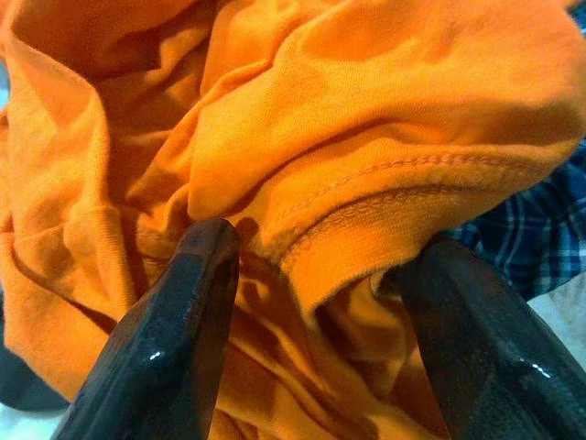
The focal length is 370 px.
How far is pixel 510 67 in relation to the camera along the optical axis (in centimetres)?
7.3

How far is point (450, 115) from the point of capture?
0.247 feet

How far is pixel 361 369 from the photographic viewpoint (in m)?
0.097

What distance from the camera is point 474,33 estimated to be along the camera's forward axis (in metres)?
0.077

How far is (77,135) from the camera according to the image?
101 mm

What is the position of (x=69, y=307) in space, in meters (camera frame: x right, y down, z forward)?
(-0.063, 0.025, 0.104)

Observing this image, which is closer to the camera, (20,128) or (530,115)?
(530,115)

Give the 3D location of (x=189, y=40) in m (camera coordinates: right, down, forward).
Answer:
(-0.031, -0.053, 0.110)

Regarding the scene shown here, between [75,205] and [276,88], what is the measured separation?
0.204 feet

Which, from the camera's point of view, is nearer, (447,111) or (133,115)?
(447,111)

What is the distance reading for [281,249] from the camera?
0.306 feet

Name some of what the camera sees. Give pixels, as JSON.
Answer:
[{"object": "blue plaid garment", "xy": [539, 228]}]

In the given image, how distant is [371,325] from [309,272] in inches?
0.82

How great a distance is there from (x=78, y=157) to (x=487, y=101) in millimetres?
101

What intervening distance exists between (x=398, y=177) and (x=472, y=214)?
20mm

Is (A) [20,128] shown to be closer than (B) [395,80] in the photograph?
No

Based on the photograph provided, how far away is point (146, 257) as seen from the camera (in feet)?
0.324

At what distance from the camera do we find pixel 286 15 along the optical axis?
0.309ft
